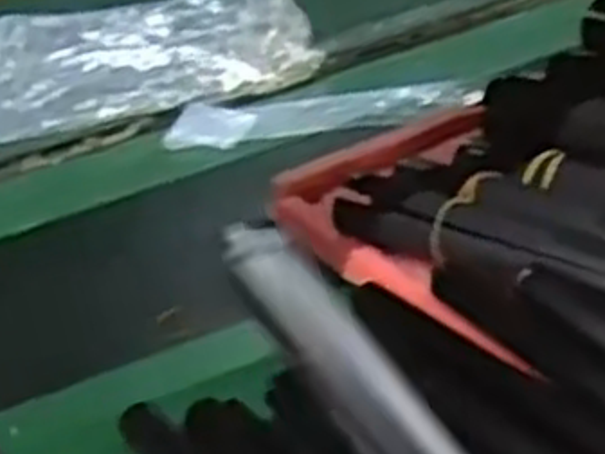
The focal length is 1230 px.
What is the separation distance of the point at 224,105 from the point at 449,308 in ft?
1.292

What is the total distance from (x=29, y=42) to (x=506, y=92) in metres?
0.514

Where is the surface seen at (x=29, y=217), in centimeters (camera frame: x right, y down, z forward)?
(-19.3, -0.7, 87.8)

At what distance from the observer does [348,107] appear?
3.195 ft

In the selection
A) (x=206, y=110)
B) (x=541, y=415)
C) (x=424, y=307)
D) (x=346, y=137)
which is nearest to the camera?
(x=541, y=415)

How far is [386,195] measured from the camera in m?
0.767

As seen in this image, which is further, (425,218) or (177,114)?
(177,114)

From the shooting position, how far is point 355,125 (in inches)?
37.02

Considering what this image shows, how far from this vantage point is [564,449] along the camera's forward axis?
0.564 m

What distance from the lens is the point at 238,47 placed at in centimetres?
105.9

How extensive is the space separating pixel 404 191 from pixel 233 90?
30.1 centimetres

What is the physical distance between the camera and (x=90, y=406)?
2.349ft

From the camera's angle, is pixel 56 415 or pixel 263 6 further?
pixel 263 6

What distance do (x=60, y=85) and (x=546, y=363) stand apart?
1.889 ft

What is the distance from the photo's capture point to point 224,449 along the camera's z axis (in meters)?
0.622

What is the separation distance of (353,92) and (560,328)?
412mm

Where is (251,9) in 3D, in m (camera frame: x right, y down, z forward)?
(-0.045, -0.192, 1.100)

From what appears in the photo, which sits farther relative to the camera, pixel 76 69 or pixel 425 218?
pixel 76 69

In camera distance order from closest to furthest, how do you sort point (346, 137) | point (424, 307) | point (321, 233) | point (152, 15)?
point (424, 307) < point (321, 233) < point (346, 137) < point (152, 15)

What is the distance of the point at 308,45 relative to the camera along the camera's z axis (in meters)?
1.056

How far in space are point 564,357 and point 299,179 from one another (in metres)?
0.293

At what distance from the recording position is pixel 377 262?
2.447 ft

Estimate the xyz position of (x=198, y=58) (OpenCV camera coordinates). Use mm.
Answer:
(-88, -142, 1053)
